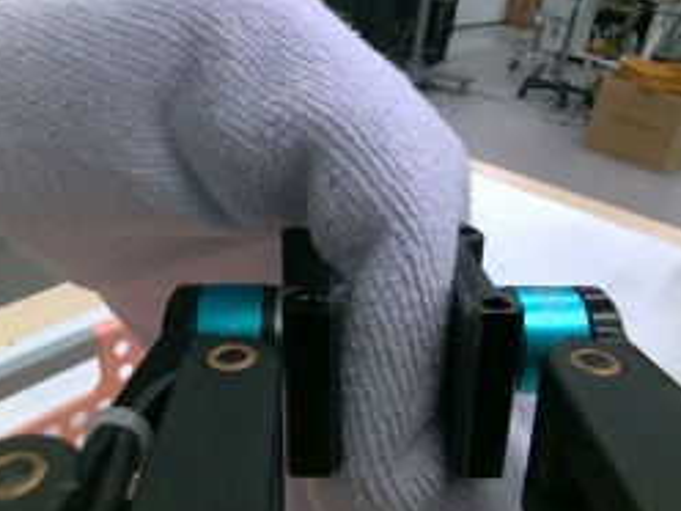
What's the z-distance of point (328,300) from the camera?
7.9 cm
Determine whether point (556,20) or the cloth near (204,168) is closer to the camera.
The cloth near (204,168)
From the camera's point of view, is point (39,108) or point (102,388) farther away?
Point (102,388)
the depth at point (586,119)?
346.8 cm
